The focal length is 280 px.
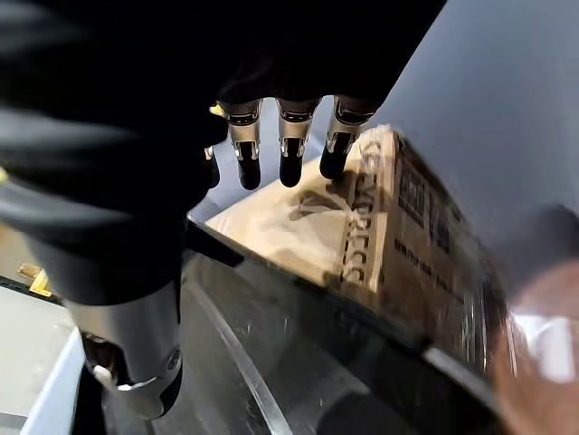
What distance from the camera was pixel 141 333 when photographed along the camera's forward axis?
7.3 centimetres

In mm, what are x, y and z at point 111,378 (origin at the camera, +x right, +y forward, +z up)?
(-45, 78, -40)

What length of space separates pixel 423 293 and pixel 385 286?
0.84 inches

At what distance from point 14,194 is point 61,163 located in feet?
0.041

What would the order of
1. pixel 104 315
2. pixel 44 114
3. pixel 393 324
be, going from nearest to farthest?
pixel 44 114 < pixel 104 315 < pixel 393 324

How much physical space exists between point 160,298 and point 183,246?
1.4cm

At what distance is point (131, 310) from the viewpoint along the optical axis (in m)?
0.068

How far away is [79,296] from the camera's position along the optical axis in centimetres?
6.2

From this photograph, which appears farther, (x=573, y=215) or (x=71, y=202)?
(x=573, y=215)

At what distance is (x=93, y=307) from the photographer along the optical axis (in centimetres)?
6.4

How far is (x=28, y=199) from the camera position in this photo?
4.9cm

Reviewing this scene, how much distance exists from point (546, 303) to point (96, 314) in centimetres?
19.4

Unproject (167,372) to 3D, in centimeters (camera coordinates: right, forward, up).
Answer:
(-3.2, 8.6, -4.2)

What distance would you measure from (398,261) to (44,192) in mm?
112

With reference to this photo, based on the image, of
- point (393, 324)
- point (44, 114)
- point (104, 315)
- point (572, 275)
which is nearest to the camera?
point (44, 114)

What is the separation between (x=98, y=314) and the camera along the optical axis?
0.066 metres

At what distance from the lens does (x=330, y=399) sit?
0.480ft

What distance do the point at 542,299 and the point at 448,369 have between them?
3.35 inches

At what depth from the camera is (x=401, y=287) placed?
4.36 inches

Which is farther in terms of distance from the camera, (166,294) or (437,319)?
(437,319)

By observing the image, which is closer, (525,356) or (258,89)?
(258,89)

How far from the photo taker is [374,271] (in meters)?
0.111

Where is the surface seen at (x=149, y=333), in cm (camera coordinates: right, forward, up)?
(-3.3, 7.4, -2.7)
